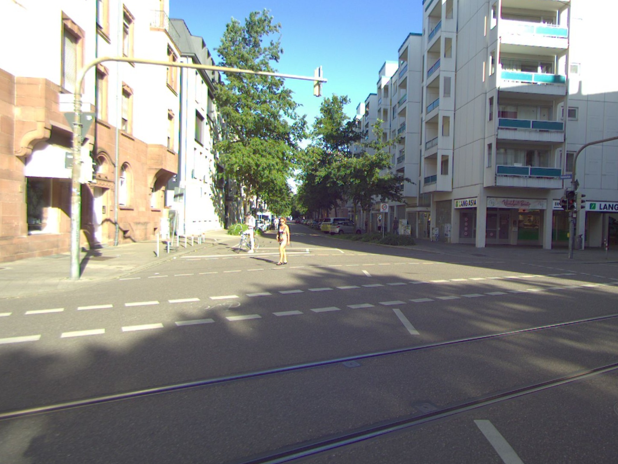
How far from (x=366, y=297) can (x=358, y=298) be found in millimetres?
225

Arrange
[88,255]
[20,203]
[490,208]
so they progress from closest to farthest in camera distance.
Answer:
[20,203] → [88,255] → [490,208]

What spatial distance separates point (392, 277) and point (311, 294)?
311cm

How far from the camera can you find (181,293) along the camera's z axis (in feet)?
27.1

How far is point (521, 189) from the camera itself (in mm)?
26439

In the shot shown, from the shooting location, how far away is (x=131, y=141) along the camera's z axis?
2240 cm

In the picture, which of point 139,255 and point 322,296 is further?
point 139,255

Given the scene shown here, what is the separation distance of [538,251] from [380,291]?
17.0 metres

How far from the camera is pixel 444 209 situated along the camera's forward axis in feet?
106

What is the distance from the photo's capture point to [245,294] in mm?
8185

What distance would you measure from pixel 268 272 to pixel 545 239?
22.6 m

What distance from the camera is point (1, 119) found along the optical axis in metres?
12.5

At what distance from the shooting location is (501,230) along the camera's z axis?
30.9 metres

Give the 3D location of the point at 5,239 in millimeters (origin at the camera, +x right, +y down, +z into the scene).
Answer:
(-8671, 184, 12807)

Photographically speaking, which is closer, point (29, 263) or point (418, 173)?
point (29, 263)

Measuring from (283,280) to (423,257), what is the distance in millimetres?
8613

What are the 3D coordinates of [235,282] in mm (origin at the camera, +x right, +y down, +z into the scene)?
(-1590, 1073, 9452)

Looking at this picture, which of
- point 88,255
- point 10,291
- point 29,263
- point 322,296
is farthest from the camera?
point 88,255

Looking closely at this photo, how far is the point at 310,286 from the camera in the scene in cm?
898

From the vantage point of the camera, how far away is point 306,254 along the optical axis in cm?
1705

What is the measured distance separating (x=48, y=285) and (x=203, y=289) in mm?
3571

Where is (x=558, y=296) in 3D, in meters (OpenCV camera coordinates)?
(5.08, 1.25, 8.27)

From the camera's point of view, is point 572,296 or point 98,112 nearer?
point 572,296
